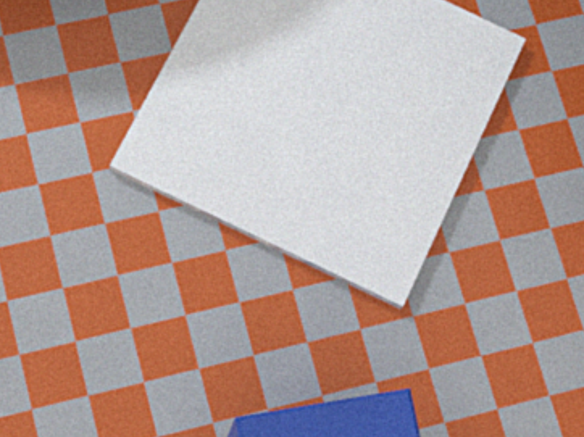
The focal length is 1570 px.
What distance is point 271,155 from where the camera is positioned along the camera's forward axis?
0.436 meters

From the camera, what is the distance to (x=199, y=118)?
0.437m

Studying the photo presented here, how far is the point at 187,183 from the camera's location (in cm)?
43.1

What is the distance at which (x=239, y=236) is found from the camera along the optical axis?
0.432m
